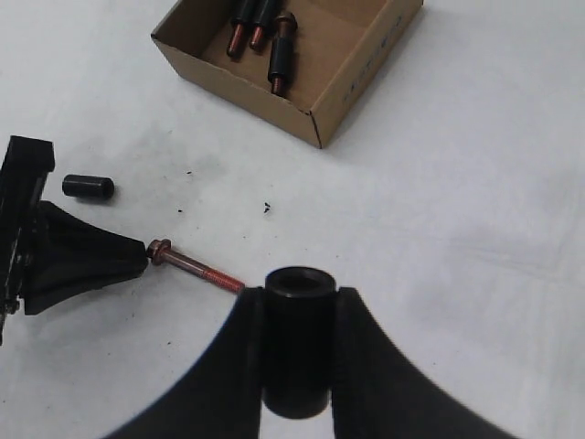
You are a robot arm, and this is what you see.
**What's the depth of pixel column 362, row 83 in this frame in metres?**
0.340 metres.

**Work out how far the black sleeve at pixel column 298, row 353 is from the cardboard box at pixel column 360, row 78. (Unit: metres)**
0.266 metres.

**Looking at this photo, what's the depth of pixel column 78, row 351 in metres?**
0.321 metres.

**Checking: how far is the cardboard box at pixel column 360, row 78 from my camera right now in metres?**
0.332 metres.

